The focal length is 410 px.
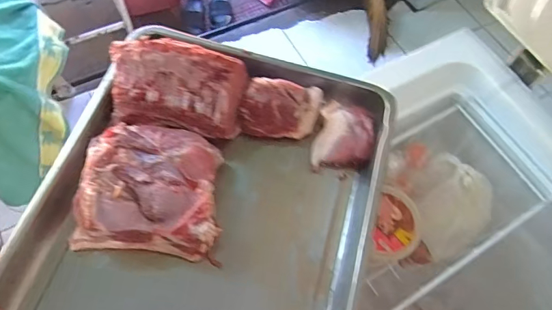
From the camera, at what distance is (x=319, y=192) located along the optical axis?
549mm

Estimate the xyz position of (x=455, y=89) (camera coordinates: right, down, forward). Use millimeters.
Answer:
(293, -108, 676)

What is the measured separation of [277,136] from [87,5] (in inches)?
62.01

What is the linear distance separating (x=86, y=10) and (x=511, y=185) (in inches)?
68.80

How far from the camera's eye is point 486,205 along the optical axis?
0.654 meters

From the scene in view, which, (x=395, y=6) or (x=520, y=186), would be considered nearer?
(x=520, y=186)

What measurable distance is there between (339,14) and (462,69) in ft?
3.983

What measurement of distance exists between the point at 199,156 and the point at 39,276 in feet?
0.758

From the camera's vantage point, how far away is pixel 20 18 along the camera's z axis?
95.3 cm

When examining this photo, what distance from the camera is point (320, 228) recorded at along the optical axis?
530 mm

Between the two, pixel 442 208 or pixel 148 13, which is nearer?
pixel 442 208

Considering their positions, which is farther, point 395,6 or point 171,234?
point 395,6

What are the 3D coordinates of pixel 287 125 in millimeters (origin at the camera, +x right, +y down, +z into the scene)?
(15, -40, 566)

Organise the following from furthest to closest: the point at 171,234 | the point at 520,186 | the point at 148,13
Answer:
the point at 148,13, the point at 520,186, the point at 171,234

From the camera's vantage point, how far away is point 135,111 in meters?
0.544

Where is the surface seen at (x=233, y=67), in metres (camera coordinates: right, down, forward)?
(-0.055, -0.112, 0.534)

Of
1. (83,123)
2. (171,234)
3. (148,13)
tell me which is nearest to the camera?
(171,234)

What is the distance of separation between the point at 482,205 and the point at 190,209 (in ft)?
1.505

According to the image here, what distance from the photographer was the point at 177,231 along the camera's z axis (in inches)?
18.53

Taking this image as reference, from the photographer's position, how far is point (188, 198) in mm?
483

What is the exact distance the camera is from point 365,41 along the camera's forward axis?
66.79 inches

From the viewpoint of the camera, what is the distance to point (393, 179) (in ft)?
2.179

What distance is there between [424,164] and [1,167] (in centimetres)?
88.1
